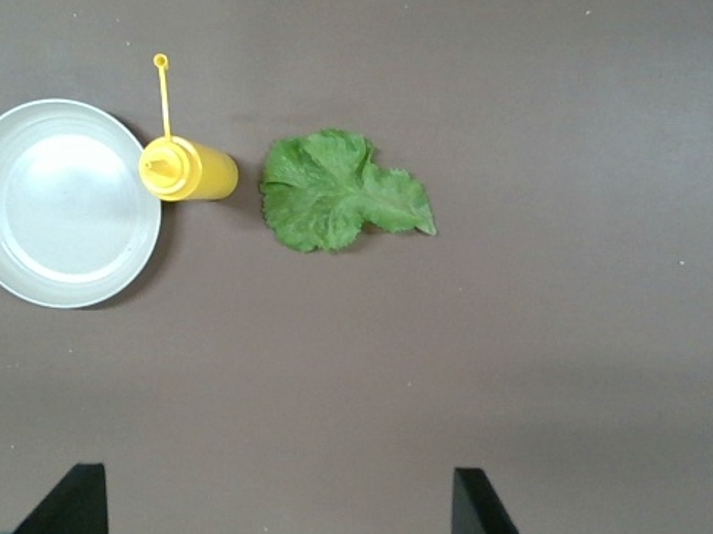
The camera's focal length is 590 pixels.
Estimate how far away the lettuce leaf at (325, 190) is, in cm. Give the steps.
Real span ~ 14.2 cm
Edge pixels: (263, 200), (411, 177)
Span in the image = sqrt((411 - 263)**2 + (200 - 177)**2) = 150 px
Depth = focal length * real span / span in the image = 590 * 14.2 / 150 = 55.9 cm
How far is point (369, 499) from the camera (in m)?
0.599
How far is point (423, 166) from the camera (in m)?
0.565
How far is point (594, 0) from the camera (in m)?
0.541
